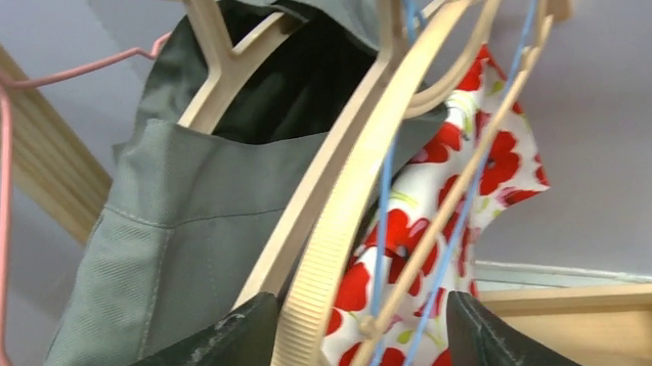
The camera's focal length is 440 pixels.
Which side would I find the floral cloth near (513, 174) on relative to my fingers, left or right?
Looks like right.
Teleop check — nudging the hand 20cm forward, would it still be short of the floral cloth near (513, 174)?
yes
